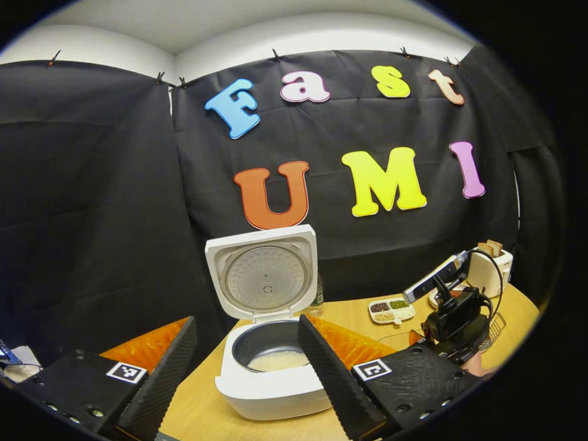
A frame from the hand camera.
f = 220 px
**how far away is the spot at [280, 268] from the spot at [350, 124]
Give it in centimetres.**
They're about 73.0 centimeters apart.

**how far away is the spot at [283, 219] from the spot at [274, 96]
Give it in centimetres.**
They're about 64.2 centimeters apart.

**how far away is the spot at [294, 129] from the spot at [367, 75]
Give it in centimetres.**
They're about 51.8 centimeters apart.

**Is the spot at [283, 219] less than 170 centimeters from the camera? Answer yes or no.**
yes

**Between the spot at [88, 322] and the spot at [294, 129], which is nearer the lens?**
The spot at [88, 322] is closer.

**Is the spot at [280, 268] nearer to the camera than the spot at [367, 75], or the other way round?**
The spot at [280, 268] is closest.

